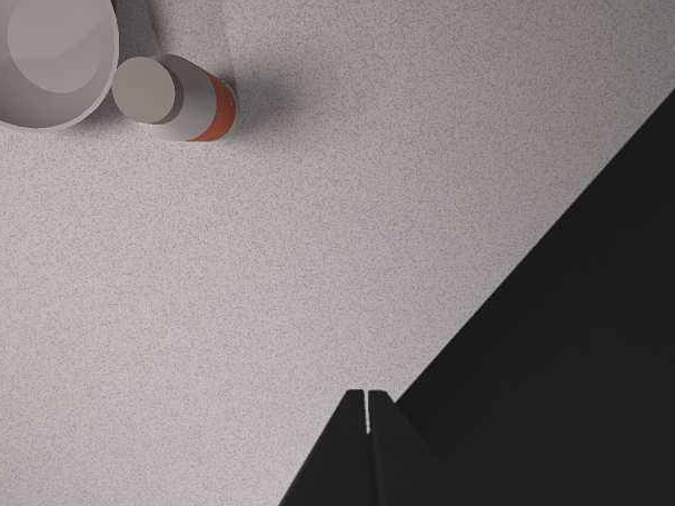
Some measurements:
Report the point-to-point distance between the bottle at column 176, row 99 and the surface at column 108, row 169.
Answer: 14.9 cm
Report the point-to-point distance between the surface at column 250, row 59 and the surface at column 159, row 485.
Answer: 38.0 cm
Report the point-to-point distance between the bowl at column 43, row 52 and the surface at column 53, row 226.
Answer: 12.6 cm
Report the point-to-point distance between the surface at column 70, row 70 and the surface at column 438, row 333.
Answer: 34.4 cm
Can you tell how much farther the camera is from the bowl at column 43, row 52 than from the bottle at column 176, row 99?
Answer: 8.9 cm
